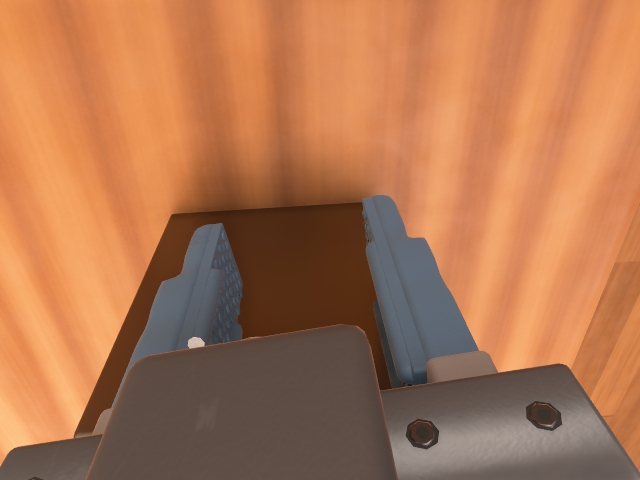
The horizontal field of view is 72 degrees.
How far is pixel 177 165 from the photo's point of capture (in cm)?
23.6

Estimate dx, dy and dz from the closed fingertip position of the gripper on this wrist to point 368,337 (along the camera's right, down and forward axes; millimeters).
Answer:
(26, 36, 7)

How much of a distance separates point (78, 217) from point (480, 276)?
25.1cm

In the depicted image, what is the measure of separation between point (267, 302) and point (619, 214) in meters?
0.229

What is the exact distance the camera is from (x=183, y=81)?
213mm

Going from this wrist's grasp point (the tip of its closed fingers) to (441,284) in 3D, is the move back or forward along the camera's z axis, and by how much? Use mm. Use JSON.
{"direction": "back", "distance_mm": 52}

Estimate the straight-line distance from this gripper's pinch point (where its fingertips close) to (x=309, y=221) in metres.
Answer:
0.080

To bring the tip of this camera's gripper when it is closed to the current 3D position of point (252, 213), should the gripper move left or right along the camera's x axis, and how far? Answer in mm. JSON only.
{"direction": "left", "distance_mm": 31}

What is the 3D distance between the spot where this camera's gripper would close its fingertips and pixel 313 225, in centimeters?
7.7

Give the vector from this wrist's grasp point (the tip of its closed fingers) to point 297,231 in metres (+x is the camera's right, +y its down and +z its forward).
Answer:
(-0.004, -0.006, 0.071)

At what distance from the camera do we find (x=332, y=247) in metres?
0.216

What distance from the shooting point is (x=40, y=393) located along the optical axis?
327 millimetres

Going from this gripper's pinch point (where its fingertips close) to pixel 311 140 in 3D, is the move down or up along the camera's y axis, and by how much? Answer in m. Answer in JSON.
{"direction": "up", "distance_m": 0.054}

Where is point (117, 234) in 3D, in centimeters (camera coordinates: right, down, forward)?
(-11.9, -0.3, 25.7)

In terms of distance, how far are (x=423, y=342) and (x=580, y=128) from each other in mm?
208

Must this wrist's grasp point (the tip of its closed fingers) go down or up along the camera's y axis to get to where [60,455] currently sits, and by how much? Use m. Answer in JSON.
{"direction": "down", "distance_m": 0.034}

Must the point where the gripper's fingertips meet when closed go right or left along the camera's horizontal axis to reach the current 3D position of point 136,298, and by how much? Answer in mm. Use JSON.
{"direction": "left", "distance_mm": 71}

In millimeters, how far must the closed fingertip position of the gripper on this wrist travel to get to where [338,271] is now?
46

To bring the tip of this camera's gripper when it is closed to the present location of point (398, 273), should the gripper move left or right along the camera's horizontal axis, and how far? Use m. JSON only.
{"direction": "right", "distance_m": 0.027}

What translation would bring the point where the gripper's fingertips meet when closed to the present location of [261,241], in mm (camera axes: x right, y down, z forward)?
(-22, 0, 65)
